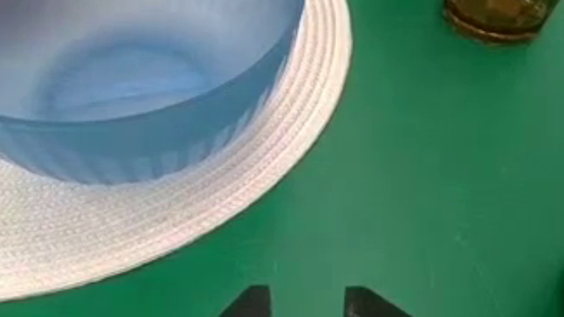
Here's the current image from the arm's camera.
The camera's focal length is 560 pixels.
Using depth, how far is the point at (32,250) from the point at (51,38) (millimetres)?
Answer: 129
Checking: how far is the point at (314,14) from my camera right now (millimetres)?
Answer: 346
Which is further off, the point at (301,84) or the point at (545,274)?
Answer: point at (301,84)
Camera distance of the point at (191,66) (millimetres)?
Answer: 307
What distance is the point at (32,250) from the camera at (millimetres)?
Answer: 231
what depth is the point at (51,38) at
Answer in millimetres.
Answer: 305
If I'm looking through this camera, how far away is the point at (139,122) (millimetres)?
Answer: 197
